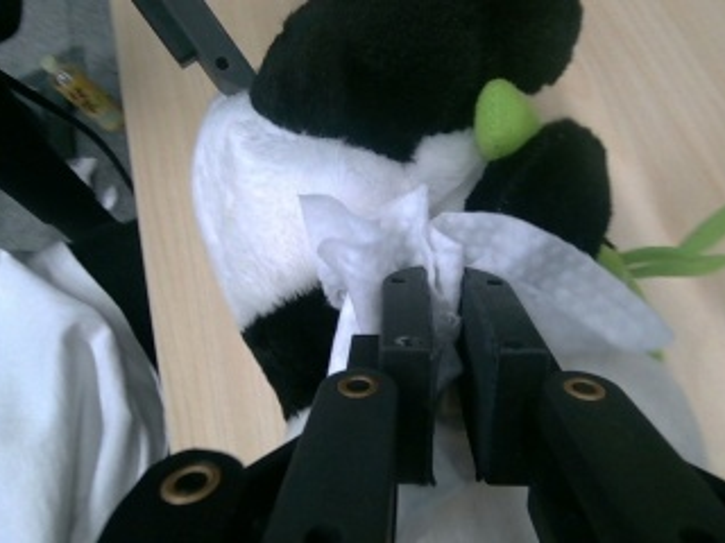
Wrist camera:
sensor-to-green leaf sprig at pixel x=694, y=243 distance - 216mm.
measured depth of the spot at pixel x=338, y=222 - 115mm.
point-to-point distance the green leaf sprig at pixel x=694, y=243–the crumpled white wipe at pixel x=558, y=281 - 158mm.
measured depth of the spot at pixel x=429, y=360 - 72mm.
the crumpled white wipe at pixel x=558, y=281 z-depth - 104mm.
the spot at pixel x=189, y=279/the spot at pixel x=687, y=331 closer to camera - The spot at pixel x=687, y=331.
